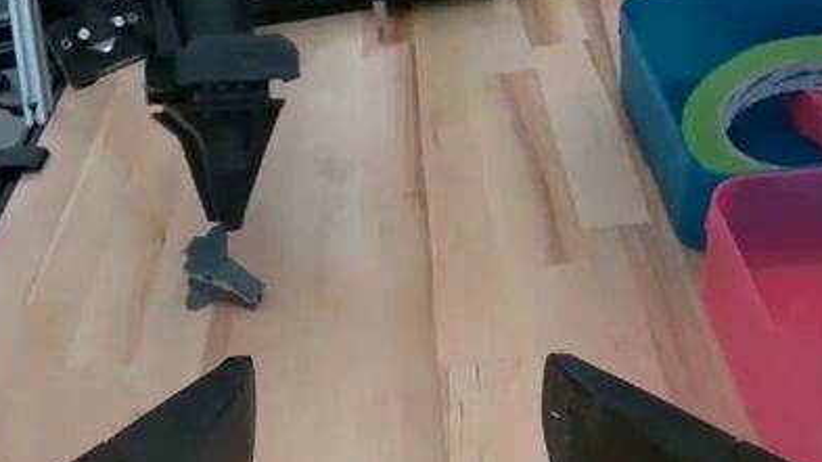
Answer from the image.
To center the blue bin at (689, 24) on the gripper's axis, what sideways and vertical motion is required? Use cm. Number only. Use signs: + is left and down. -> -22.2, -5.1
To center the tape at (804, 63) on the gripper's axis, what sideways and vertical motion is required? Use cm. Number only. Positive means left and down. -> -26.6, -2.9
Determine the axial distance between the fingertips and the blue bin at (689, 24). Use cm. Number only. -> 38.7
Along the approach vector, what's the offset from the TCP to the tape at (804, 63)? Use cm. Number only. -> 32.6
